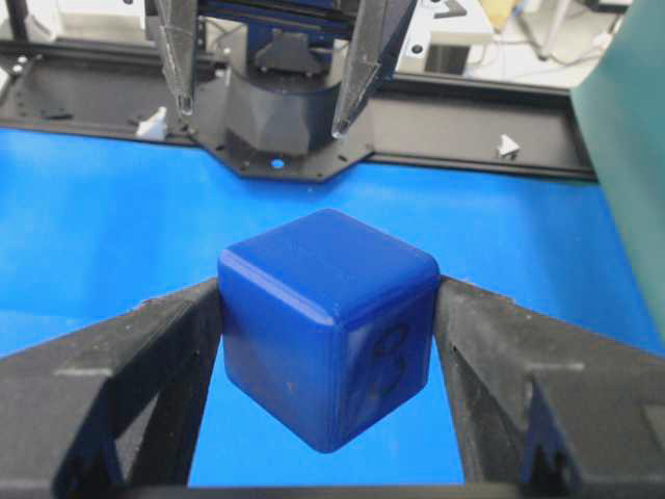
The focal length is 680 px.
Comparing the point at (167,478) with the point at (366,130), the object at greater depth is the point at (366,130).
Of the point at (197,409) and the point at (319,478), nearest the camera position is the point at (197,409).
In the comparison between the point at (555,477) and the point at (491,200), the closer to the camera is the point at (555,477).
